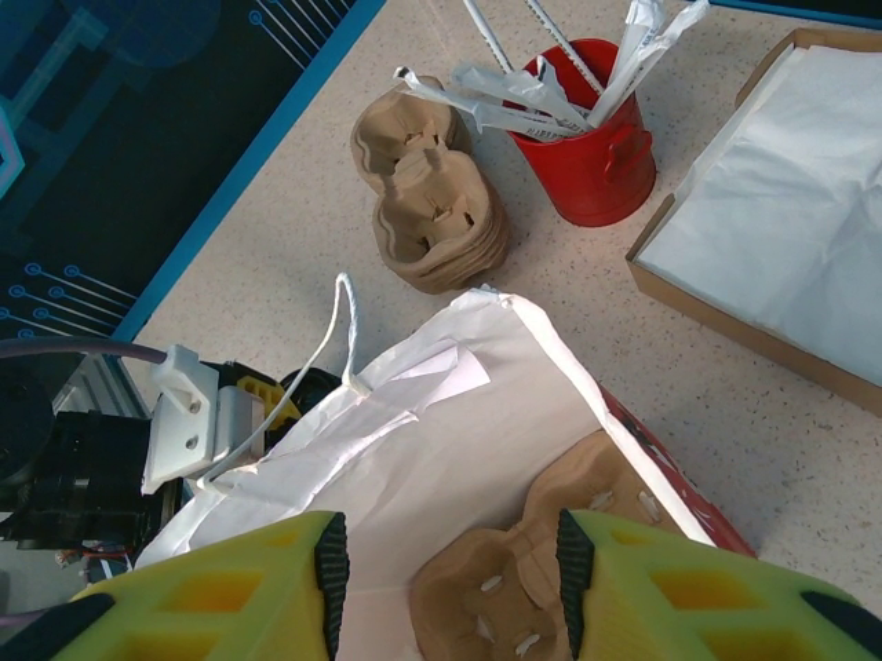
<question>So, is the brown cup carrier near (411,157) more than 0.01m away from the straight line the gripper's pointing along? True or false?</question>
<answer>True</answer>
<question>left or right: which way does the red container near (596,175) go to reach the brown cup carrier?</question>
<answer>Left</answer>
